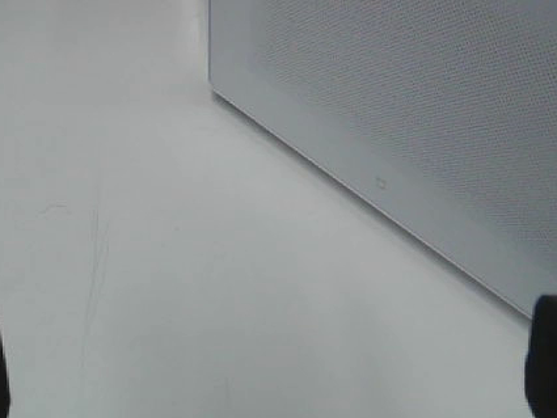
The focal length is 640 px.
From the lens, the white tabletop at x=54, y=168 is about 0.50 m away.
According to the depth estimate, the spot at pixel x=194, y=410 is 0.38 m from the camera.
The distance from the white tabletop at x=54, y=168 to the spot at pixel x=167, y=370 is 0.19 m.
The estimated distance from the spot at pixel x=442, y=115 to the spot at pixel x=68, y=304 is 0.26 m.
